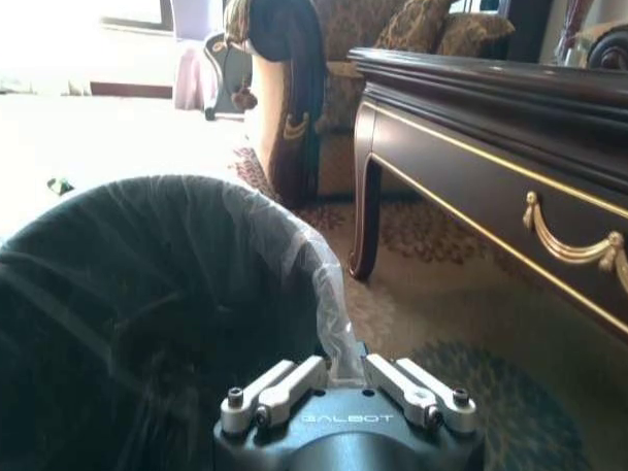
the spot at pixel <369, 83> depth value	919 mm
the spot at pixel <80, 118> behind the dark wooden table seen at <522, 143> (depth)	1960 mm
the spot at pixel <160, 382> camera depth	251 mm
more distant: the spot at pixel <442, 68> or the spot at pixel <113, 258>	the spot at pixel <442, 68>
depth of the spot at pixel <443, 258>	1205 mm
